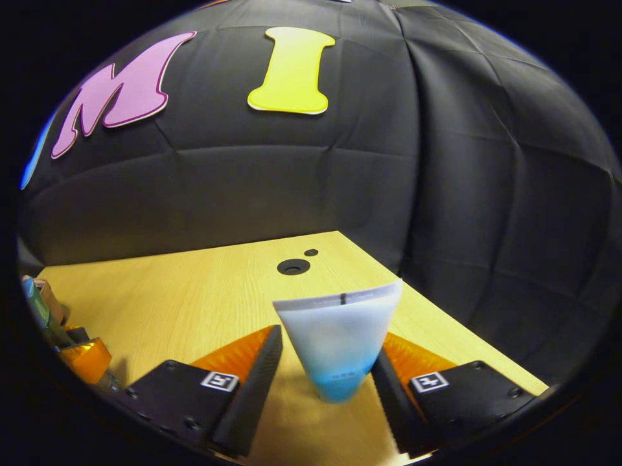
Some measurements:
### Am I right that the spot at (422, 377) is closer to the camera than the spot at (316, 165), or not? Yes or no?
yes

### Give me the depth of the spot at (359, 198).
The camera is 48.0 centimetres from the spot at (359, 198).

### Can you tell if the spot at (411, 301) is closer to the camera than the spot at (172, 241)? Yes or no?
yes

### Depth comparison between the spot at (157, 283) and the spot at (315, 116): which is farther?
The spot at (315, 116) lies farther out.

